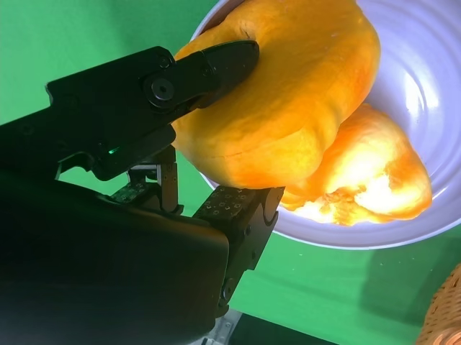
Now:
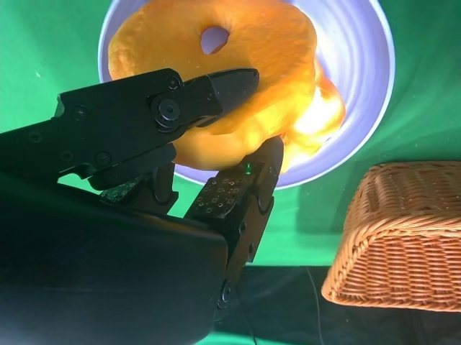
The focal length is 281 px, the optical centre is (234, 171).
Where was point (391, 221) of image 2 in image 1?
out of view
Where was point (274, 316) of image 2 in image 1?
out of view
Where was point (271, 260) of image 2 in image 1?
[323, 333]
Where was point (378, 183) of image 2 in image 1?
out of view
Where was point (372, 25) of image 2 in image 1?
out of view
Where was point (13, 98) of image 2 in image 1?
hidden
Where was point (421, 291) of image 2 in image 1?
out of view
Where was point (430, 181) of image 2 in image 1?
out of view
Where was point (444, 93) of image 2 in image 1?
out of view
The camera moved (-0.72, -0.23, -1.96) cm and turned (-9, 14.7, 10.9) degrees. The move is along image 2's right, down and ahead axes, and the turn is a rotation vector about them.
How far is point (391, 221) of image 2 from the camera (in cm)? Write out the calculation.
Match in image 1: out of view, so can't triangulate
Depth by eye ≈ 18.9 cm
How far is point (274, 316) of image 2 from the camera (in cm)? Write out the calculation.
Match in image 1: out of view, so can't triangulate
Depth by eye ≈ 75.3 cm
